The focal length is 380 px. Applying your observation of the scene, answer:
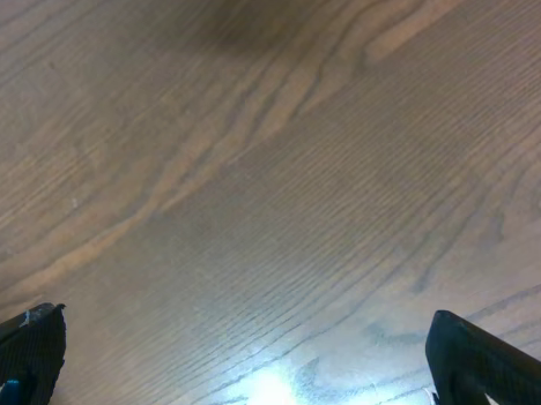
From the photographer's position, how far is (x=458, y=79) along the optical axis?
0.323 meters

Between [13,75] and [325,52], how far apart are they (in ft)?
0.974

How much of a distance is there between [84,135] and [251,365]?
260 millimetres

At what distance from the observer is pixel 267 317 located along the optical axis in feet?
1.079

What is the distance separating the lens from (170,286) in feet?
1.095

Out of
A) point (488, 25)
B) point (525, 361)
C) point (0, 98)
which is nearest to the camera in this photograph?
point (525, 361)

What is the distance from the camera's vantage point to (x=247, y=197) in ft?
1.084

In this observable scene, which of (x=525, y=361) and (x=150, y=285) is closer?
(x=525, y=361)

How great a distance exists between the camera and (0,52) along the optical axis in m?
0.344

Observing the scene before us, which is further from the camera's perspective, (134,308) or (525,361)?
(134,308)

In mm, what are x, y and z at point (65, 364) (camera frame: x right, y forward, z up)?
(-194, 339, -153)

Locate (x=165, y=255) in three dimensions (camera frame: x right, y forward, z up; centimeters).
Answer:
(-9.5, 33.4, -4.8)

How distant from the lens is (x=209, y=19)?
1.092 ft

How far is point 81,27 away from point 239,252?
10.21 inches

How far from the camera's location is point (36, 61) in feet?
1.121

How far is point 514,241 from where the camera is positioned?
320 millimetres

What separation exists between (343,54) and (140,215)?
22.9 cm

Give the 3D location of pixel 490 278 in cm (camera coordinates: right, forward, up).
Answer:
(18.0, 32.1, -6.3)

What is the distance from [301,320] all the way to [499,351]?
261 millimetres

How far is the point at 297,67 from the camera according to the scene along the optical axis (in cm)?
32.9

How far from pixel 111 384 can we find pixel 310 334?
19.0cm

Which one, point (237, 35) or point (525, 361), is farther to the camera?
point (237, 35)

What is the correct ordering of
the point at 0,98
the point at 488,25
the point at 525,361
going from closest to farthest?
the point at 525,361
the point at 488,25
the point at 0,98
